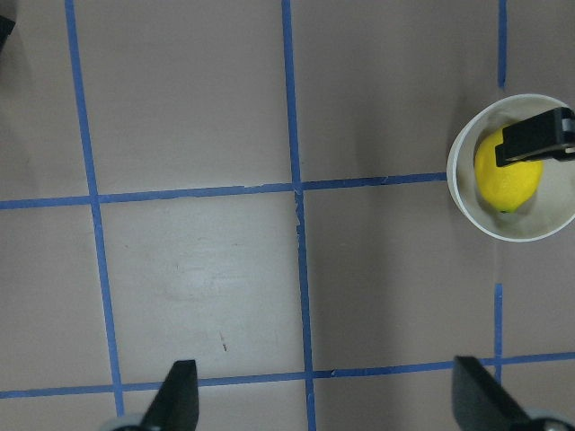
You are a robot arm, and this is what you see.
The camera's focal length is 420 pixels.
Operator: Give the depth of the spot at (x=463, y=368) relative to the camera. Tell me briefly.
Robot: About 135mm.
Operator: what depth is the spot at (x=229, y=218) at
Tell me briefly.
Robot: Maybe 497mm.
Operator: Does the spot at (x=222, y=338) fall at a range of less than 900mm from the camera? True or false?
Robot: True.
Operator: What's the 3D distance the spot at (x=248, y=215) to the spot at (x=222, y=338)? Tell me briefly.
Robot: Straight line: 158mm.
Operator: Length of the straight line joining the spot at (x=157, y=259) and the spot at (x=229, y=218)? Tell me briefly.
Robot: My estimate is 100mm.
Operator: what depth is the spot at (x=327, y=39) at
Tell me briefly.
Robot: Around 469mm.
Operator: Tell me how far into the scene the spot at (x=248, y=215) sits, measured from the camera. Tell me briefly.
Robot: The depth is 496mm.
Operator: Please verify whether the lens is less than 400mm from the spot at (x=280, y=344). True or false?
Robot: False.
